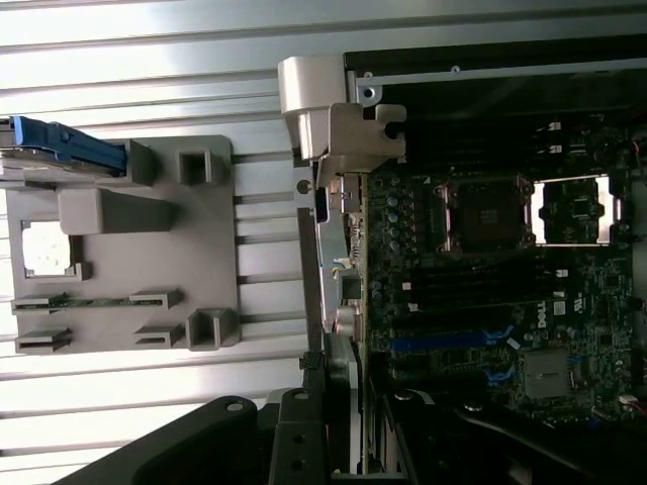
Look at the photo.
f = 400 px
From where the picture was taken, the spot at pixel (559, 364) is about 38.3 centimeters away.
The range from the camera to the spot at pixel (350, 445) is 13.0 centimeters.
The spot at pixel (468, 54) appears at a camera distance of 22.3 centimeters.
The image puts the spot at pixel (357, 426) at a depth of 13.0 centimeters.
